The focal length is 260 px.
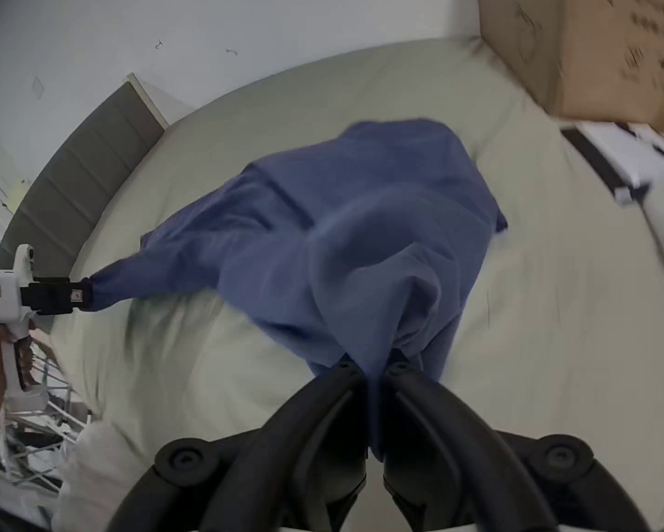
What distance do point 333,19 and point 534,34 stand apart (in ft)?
2.253

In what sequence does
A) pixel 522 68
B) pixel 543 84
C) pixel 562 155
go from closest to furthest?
pixel 562 155, pixel 543 84, pixel 522 68

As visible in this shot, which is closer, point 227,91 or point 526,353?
point 526,353

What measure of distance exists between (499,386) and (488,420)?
29 mm

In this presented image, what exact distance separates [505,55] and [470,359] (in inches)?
26.63

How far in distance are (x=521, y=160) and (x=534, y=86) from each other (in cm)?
23.3

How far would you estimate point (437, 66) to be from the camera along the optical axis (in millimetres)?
458

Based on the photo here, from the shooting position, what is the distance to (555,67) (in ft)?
0.705

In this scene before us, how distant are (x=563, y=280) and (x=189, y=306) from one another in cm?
43.7

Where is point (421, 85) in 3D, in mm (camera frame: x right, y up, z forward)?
(169, 363, 423)

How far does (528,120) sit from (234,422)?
563 millimetres

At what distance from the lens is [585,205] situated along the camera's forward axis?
196mm

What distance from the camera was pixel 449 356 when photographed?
0.641 feet

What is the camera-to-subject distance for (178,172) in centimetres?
60.6

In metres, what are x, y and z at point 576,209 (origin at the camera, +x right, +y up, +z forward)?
(0.269, 0.058, 0.199)

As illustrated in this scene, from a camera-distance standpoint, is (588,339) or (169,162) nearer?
(588,339)

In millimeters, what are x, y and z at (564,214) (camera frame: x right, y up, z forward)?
(249, 51, 204)

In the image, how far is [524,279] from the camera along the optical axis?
19.7 cm

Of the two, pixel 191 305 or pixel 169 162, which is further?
pixel 169 162

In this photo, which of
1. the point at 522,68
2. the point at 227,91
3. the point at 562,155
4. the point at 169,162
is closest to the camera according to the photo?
the point at 562,155

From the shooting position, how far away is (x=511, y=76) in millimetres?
363

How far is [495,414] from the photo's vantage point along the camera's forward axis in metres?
0.158

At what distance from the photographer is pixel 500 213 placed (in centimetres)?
22.7
